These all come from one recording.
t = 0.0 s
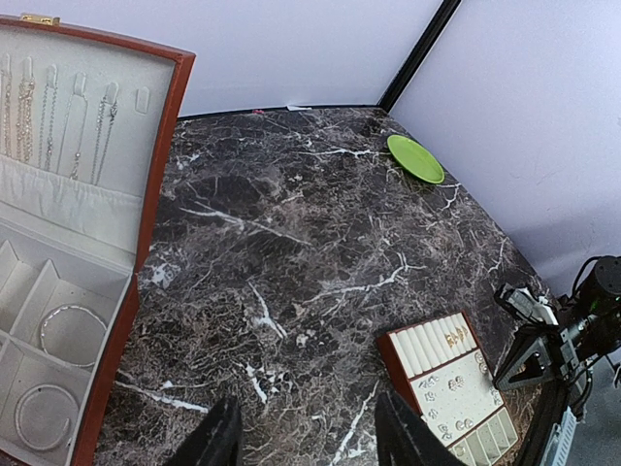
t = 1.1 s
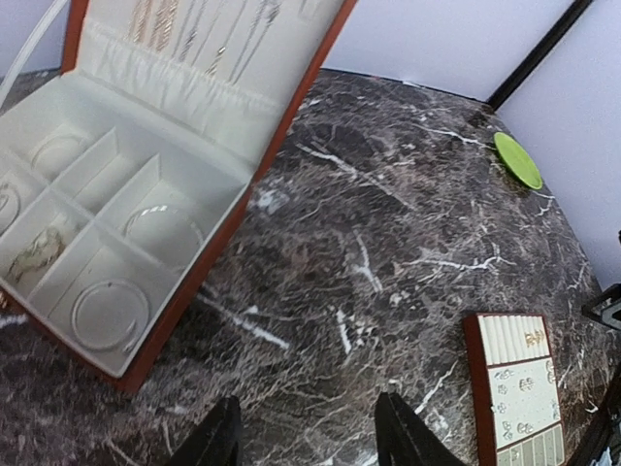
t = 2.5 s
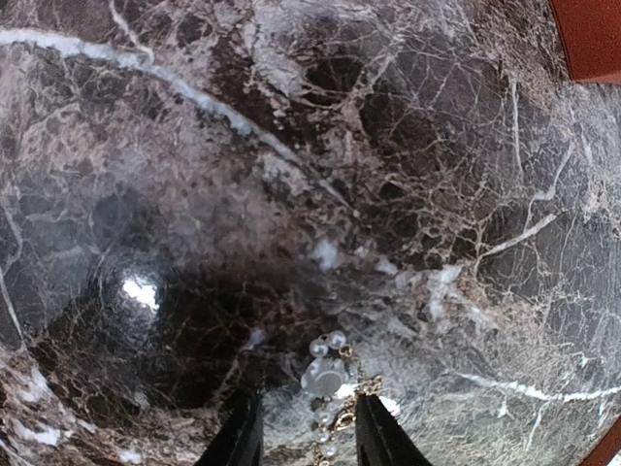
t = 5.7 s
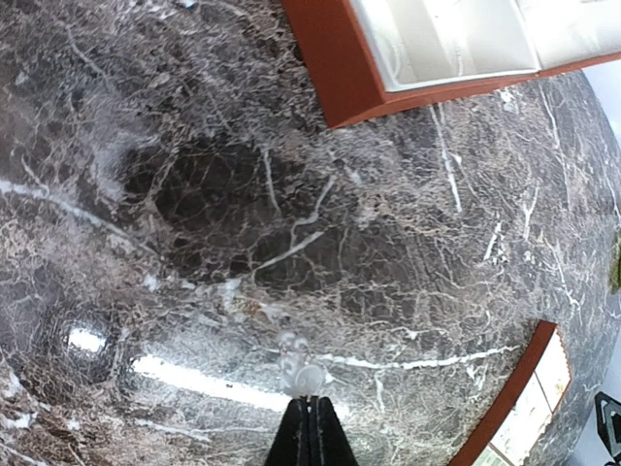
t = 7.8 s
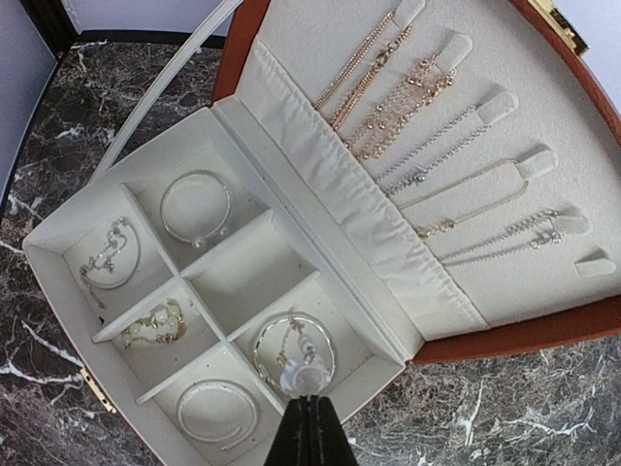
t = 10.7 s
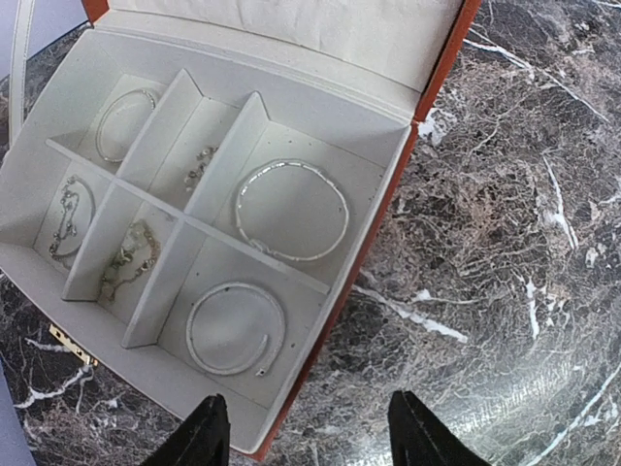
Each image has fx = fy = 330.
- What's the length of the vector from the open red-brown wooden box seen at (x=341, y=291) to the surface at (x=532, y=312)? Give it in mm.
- ~146mm
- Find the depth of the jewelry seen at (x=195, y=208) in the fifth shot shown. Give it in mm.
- ~258mm
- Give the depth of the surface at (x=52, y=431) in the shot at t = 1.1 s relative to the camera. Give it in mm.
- ~158mm
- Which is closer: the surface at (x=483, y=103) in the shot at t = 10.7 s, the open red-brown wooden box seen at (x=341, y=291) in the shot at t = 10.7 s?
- The open red-brown wooden box seen at (x=341, y=291) in the shot at t = 10.7 s
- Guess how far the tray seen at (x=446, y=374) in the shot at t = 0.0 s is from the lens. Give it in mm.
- ~348mm
